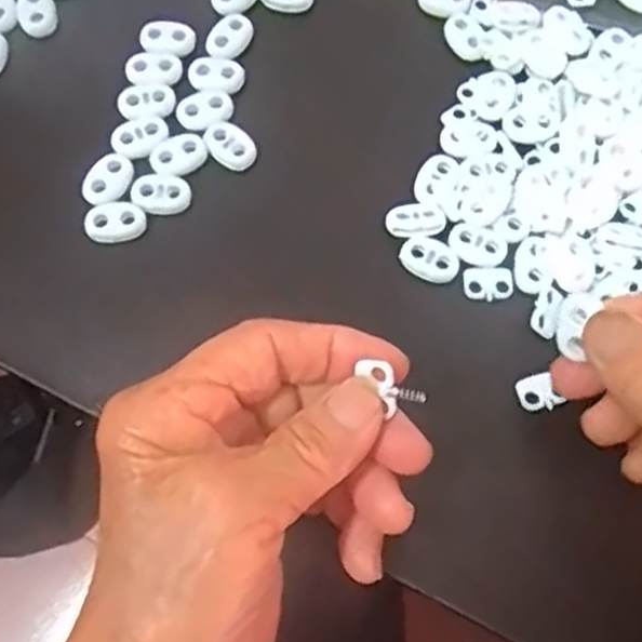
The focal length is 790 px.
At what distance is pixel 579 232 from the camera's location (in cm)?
29.8

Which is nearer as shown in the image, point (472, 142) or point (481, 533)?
point (481, 533)

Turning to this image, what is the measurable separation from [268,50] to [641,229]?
6.62 inches

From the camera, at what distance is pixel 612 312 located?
23.9 centimetres

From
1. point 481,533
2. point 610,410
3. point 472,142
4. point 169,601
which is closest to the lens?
point 169,601

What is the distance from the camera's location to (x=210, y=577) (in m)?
0.196

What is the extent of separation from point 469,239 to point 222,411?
0.130 m

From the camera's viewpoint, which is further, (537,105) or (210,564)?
(537,105)

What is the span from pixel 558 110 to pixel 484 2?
0.060 meters

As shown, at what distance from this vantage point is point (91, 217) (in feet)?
0.986

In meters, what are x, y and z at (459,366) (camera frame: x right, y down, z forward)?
(0.051, 0.017, 0.292)

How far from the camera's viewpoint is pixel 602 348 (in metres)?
0.239

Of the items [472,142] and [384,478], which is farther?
[472,142]

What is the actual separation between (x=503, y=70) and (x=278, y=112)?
0.308 ft

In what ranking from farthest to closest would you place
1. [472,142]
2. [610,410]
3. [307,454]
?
[472,142], [610,410], [307,454]

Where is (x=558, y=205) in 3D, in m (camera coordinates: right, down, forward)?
(0.091, -0.044, 0.301)

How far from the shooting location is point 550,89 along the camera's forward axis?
1.048 ft

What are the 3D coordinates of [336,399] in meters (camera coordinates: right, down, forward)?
(0.005, 0.023, 0.232)

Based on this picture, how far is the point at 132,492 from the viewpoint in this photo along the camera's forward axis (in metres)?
0.204

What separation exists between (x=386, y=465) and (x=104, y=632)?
0.089 meters

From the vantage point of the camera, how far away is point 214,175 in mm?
314

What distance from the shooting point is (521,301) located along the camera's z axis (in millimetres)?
295

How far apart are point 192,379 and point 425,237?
0.397ft
